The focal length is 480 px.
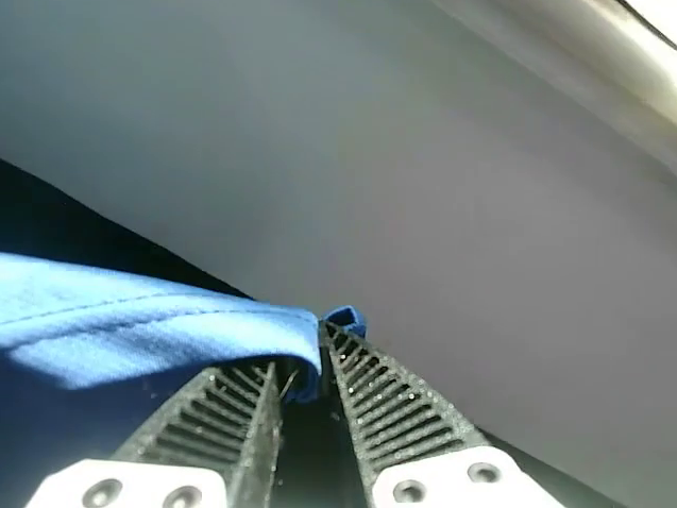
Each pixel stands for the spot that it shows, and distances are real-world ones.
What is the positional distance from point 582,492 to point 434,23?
0.393 meters

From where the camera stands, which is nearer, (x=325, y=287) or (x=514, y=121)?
(x=514, y=121)

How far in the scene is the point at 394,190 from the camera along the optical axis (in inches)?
11.74

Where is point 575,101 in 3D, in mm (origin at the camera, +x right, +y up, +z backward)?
(118, 76, -242)

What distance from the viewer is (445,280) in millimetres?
328

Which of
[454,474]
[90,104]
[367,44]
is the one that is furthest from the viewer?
[90,104]

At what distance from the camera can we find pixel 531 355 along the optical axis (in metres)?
0.348

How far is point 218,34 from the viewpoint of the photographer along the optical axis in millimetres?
269

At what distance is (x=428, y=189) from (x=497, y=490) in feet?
0.758

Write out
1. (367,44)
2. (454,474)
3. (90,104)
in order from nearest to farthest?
(454,474) < (367,44) < (90,104)

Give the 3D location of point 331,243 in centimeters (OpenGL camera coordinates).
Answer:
(-0.5, 0.7, -33.9)

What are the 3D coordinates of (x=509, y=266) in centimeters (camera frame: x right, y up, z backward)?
(10.8, -0.8, -30.7)

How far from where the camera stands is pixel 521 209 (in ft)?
0.921

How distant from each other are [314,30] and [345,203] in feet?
0.347

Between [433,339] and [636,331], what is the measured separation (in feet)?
0.430

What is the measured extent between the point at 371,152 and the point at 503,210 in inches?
3.34

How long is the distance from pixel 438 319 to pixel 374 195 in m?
0.110

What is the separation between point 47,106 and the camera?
0.332m

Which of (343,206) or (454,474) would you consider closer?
(454,474)

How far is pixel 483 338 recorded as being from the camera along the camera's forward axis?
35.1cm

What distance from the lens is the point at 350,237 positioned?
0.330 meters

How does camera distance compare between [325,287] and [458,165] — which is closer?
[458,165]

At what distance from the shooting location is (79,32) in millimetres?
291
